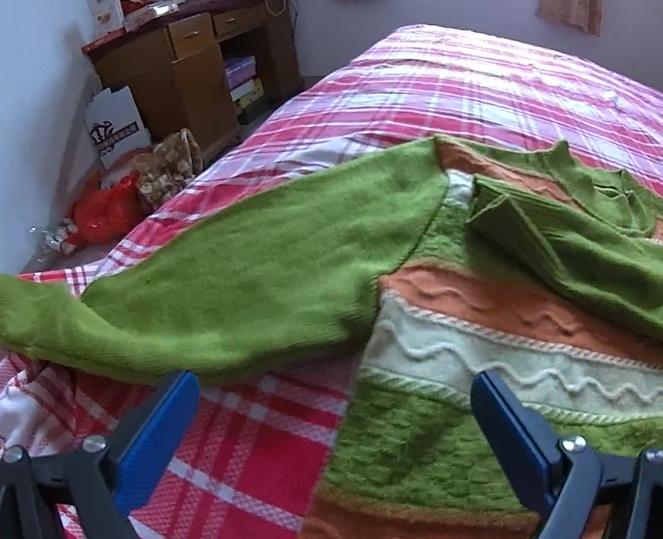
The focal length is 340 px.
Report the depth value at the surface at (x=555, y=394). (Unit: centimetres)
The surface at (x=555, y=394) sits about 12.5 centimetres away.
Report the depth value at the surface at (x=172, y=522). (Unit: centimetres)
The surface at (x=172, y=522) sits about 10.7 centimetres away.
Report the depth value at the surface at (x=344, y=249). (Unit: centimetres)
The surface at (x=344, y=249) sits about 19.0 centimetres away.
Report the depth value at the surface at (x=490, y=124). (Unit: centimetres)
The surface at (x=490, y=124) sits about 31.5 centimetres away.
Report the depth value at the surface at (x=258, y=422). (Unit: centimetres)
The surface at (x=258, y=422) sits about 13.6 centimetres away.
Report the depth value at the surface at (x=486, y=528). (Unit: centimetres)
The surface at (x=486, y=528) sits about 9.3 centimetres away.
